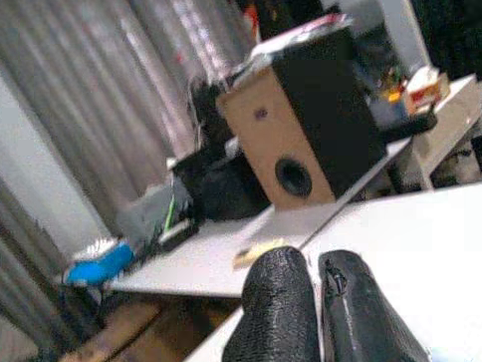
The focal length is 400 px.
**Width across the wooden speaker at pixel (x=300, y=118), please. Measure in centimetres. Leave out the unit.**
31.1

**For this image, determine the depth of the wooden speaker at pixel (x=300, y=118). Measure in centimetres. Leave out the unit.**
84.1

